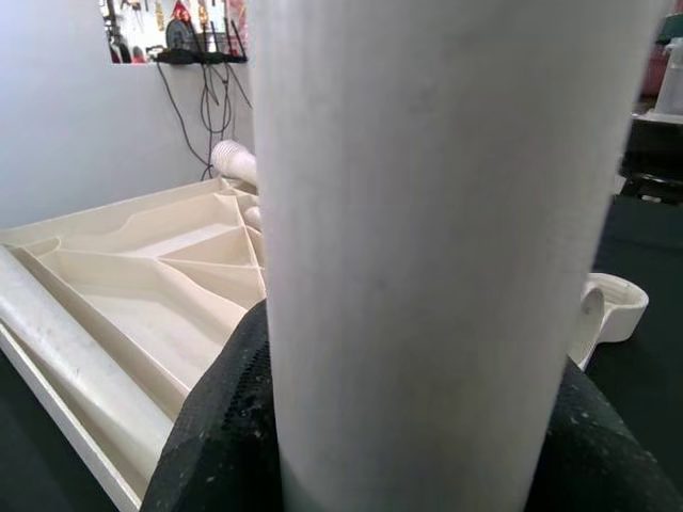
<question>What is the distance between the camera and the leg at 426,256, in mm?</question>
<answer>50 mm</answer>
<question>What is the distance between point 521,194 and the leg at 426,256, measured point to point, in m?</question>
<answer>0.012 m</answer>
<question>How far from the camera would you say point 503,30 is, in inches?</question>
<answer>1.6 in</answer>
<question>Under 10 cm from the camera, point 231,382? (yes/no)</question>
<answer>Yes</answer>
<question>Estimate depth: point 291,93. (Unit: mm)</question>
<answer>47 mm</answer>
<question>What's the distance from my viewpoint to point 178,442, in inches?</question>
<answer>2.3 in</answer>
